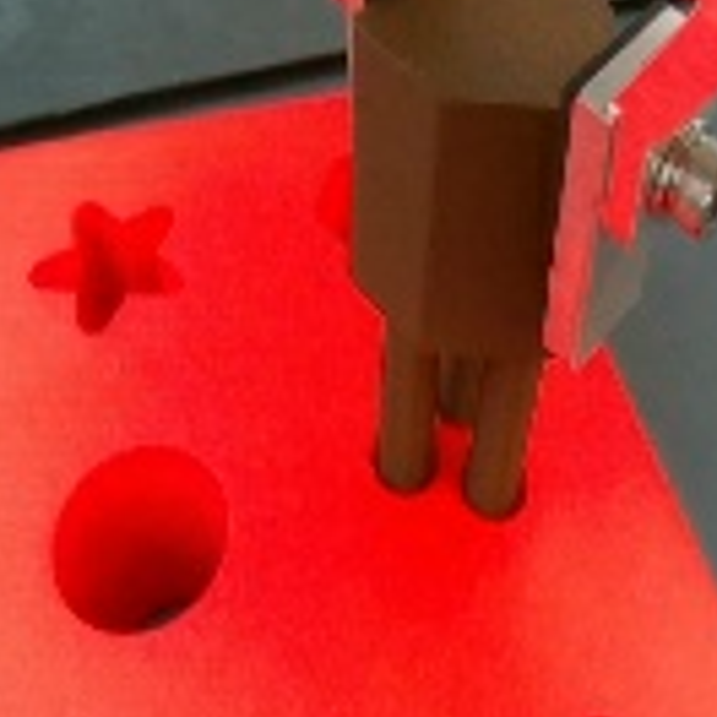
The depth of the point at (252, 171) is 242 mm.
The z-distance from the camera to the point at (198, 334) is 210 mm.
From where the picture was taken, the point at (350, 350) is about 206 mm away.
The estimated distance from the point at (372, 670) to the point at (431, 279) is 61 mm.
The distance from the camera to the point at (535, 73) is 123 mm.
